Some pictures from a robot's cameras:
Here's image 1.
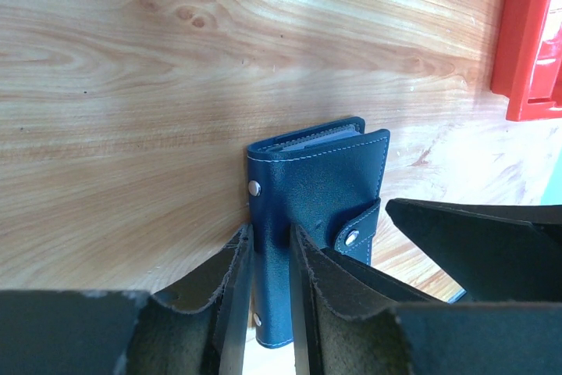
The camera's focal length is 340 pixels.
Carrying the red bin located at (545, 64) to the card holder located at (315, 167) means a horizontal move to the left in the frame.
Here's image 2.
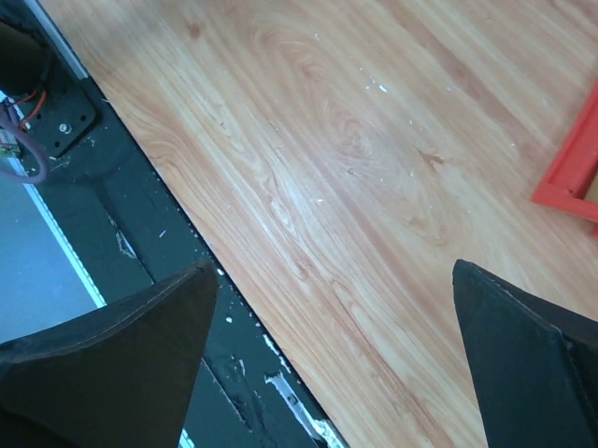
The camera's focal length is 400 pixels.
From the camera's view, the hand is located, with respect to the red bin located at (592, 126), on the left.
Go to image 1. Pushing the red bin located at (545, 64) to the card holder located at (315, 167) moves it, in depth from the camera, closer
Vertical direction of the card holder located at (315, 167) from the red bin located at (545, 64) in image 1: down
